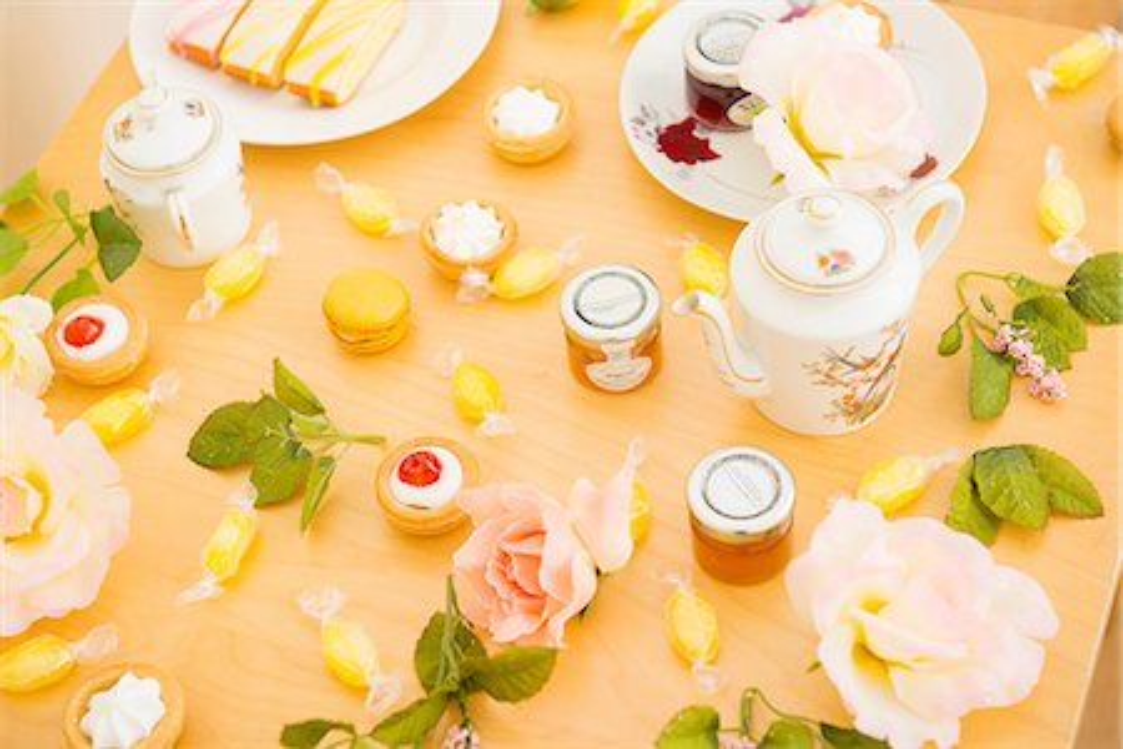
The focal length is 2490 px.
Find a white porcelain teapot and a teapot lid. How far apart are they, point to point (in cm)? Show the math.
White porcelain teapot: at (824, 305), depth: about 100.8 cm
Teapot lid: at (824, 240), depth: about 101.0 cm
Gap across the image: about 2.6 cm
Depth gap = 101.0 - 100.8 = 0.2 cm
Total distance = sqrt(gap across the image^2 + depth gap^2) = sqrt(2.6^2 + 0.2^2) = 2.6 cm
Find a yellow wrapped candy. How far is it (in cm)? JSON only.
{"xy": [350, 647], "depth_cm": 101.5}
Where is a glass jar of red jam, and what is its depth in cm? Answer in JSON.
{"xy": [742, 515], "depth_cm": 98.8}
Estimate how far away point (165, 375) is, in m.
1.124
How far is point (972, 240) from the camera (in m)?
1.130
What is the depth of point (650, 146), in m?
1.179
